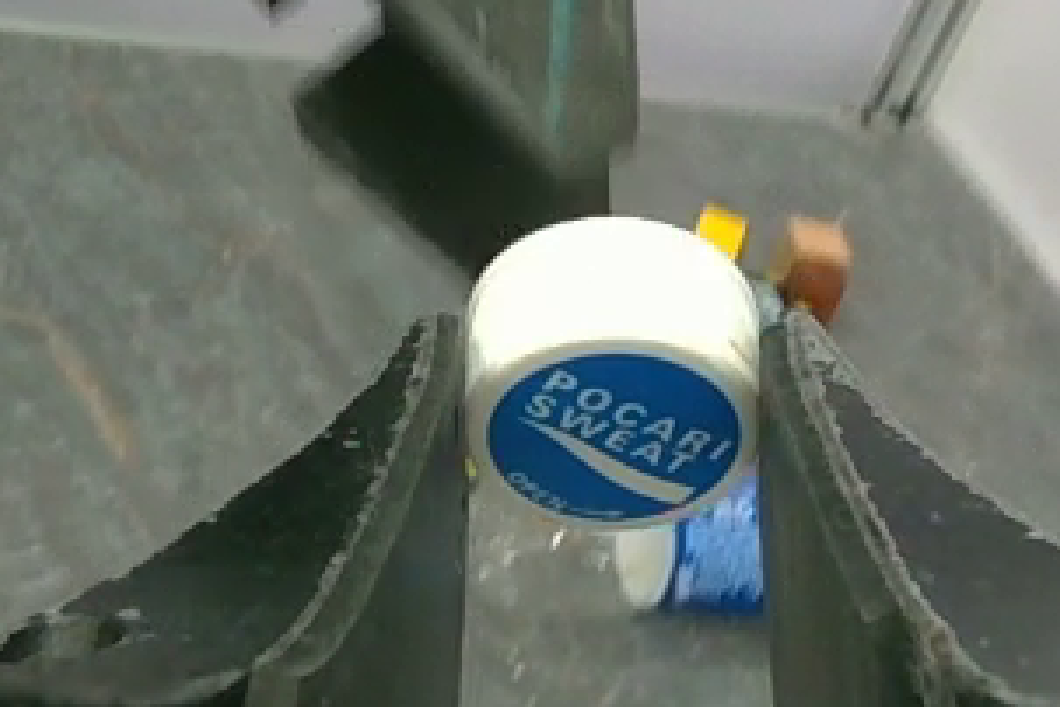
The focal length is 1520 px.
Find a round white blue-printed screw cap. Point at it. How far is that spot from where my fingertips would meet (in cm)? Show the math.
Where the fingertips would meet: pixel (620, 343), depth ≈ 15.0 cm
Round white blue-printed screw cap: pixel (606, 411), depth ≈ 13.9 cm
Forward = object depth - fingertip depth = 13.9 - 15.0 = -1.1 cm
Right of the fingertips ≈ -0.1 cm
Down from the fingertips ≈ 0.5 cm
Total distance = √(forward² + right² + down²) = √((-1.1)² + (-0.1)² + 0.5²) = 1.2 cm
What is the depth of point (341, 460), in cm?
10.4
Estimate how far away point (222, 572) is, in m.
0.085
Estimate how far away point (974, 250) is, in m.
0.893
